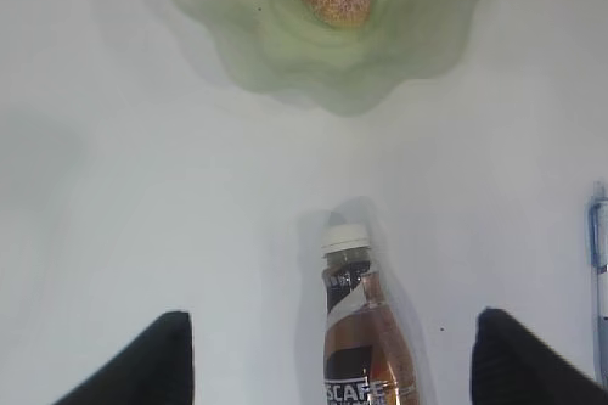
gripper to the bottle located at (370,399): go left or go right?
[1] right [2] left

1

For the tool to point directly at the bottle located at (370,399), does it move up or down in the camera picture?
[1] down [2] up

1

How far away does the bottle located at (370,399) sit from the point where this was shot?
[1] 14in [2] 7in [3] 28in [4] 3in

1

